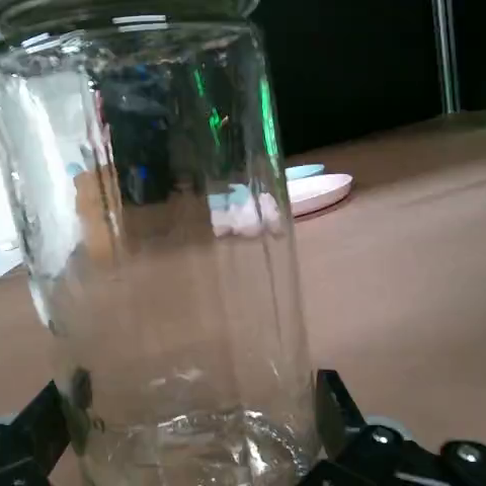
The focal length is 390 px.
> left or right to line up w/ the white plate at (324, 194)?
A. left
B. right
B
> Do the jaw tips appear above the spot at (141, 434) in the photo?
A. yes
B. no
A
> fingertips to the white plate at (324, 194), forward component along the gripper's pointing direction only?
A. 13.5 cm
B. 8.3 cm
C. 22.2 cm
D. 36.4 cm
D
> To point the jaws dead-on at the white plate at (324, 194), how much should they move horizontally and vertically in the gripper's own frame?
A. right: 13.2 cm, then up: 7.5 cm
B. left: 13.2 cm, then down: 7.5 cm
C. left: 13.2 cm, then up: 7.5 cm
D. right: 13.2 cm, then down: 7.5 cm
A
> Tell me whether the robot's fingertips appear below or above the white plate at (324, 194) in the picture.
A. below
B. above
A
